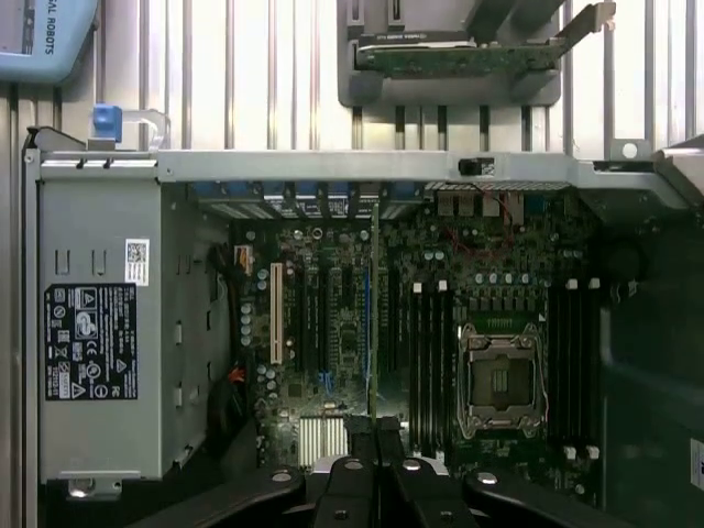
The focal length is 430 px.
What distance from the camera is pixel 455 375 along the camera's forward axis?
384 millimetres

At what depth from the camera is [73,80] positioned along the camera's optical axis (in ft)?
1.294

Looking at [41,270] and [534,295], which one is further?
[534,295]

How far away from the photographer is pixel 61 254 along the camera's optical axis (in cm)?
23.5

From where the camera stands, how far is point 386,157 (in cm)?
23.4

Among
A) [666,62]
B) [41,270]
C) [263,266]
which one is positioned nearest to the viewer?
[41,270]

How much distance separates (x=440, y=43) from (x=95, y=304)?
0.295 meters

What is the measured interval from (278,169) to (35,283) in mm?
147

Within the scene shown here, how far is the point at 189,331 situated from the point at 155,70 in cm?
26.2

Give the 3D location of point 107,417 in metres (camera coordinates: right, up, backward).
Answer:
(-0.134, -0.082, -0.236)

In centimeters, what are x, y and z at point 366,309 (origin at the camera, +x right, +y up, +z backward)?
(1.4, -3.6, -38.4)

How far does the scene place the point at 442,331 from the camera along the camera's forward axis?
15.12 inches

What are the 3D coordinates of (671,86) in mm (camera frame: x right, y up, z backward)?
(307, 175, -410)

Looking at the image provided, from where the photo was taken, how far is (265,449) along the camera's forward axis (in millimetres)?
382

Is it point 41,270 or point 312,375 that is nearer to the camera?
point 41,270

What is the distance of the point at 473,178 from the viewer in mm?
236

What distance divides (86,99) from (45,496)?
13.10 inches

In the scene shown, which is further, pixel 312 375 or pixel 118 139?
pixel 312 375

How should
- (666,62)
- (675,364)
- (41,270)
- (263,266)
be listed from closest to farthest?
(41,270), (675,364), (263,266), (666,62)

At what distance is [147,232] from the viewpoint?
237mm

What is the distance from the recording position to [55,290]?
0.771 feet

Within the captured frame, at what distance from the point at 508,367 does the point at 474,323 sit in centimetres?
4.9

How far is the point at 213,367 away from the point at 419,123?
0.281 metres
